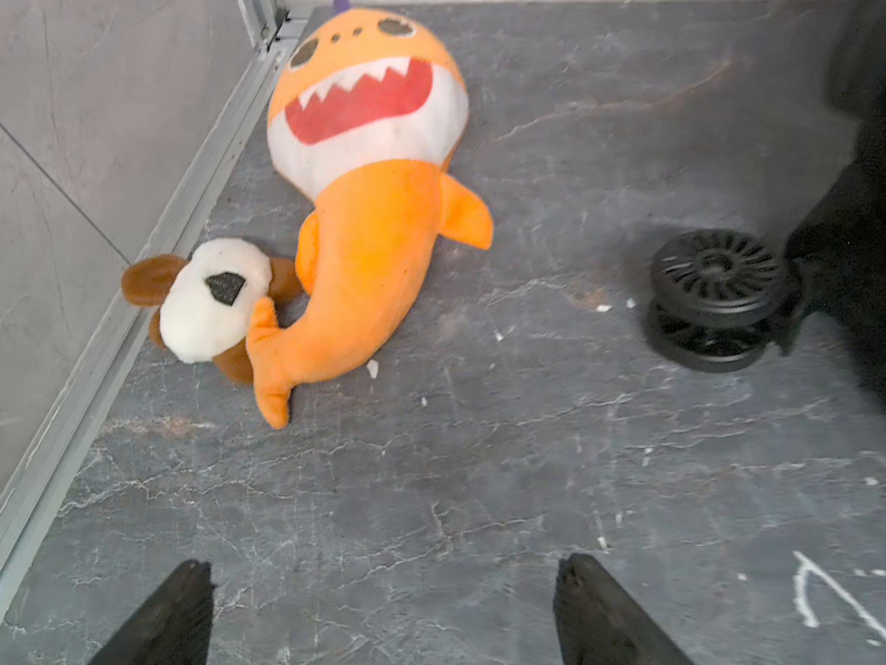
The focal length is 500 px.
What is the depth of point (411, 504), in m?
0.239
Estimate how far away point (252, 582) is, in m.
0.235
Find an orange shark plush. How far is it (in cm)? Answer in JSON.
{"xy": [368, 109], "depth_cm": 25.1}
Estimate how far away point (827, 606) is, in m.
0.194
